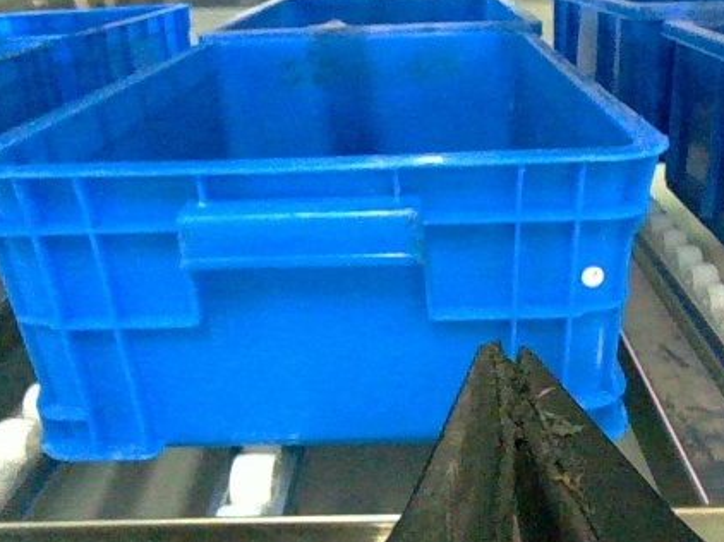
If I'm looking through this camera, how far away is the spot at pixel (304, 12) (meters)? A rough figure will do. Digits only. 1.10
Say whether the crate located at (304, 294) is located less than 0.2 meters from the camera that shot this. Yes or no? No
